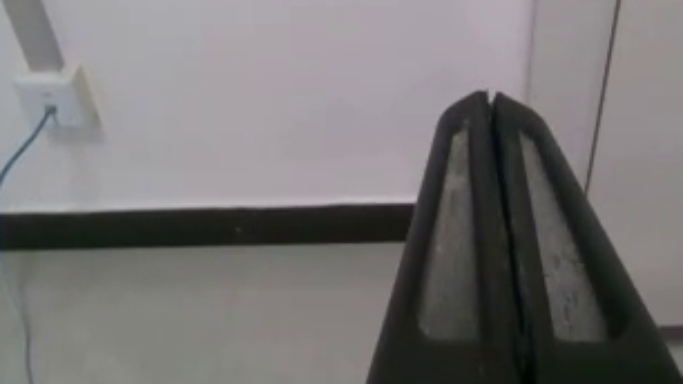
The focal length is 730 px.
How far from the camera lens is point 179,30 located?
77.9cm

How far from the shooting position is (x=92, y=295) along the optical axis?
94.2 centimetres

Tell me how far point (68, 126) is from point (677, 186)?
658 millimetres

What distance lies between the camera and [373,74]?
803 mm

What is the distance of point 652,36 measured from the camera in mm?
475

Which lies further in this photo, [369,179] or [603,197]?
[369,179]

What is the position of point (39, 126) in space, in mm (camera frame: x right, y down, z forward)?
(-332, -75, 851)

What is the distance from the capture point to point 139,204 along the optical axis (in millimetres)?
945

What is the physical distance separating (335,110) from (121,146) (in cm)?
25.5

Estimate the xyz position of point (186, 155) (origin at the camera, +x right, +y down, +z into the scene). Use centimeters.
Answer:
(-18.0, -4.5, 89.0)

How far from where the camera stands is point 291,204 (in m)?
0.93

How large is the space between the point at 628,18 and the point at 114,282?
28.12 inches

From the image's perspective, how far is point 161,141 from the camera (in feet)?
2.88

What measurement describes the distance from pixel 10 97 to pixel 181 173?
201 millimetres

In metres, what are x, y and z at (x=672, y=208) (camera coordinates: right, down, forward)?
(0.280, 0.014, 0.589)

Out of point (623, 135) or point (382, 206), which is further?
point (382, 206)

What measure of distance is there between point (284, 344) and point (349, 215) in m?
0.17

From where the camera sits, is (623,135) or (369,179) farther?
(369,179)

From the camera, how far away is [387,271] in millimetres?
902

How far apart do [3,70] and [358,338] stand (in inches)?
19.19

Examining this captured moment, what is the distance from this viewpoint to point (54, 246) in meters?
0.98
